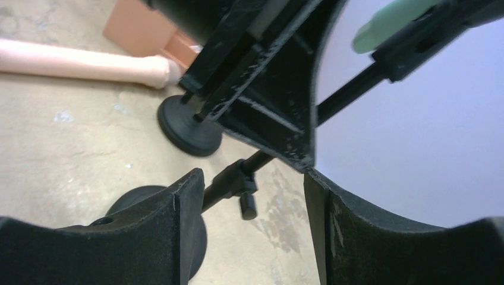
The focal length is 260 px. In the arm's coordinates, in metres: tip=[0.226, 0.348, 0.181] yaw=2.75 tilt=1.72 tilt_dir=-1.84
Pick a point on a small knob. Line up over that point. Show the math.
Small knob: at (247, 201)
Going straight down, the gripper lands at: (129, 273)
Gap right in the picture ≈ 0.024 m
Gap up in the picture ≈ 0.012 m
Picture right, in the arm's axes = (cos(yaw), sin(yaw)) = (cos(2.75), sin(2.75)) = (-0.924, 0.382)
Picture up, in the arm's axes = (-sin(yaw), cos(yaw)) = (-0.382, -0.924)
Move = gap right × picture right + gap up × picture up = 0.024 × (-0.924, 0.382) + 0.012 × (-0.382, -0.924) = (-0.027, -0.002) m
New position = tip + move = (0.226, 0.348) + (-0.027, -0.002) = (0.199, 0.346) m
Length of the move = √((-0.027)² + (-0.002)²) = 0.027 m
Lined up to begin with (within 0.02 m)? 0.027 ≥ 0.02, so no
